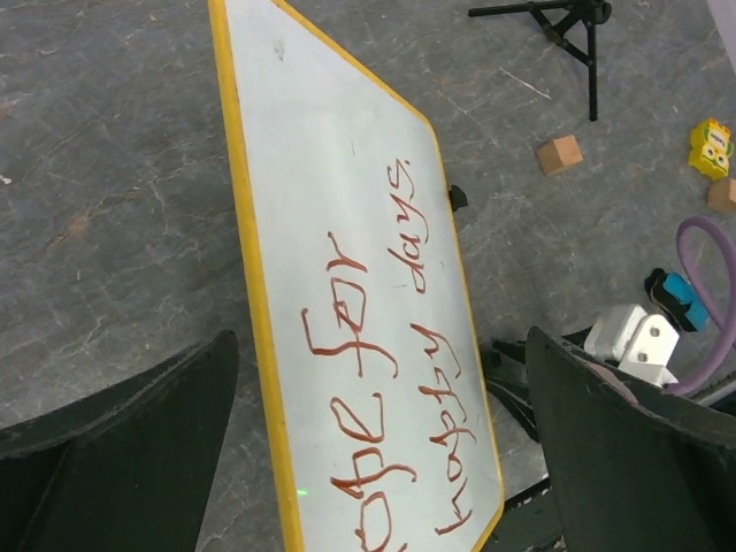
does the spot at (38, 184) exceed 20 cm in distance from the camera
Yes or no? yes
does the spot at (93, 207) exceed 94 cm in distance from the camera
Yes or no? no
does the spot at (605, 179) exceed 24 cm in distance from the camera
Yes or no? yes
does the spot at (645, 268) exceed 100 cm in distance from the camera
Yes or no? no
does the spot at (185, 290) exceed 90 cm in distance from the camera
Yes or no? no
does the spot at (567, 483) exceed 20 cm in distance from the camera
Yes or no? no
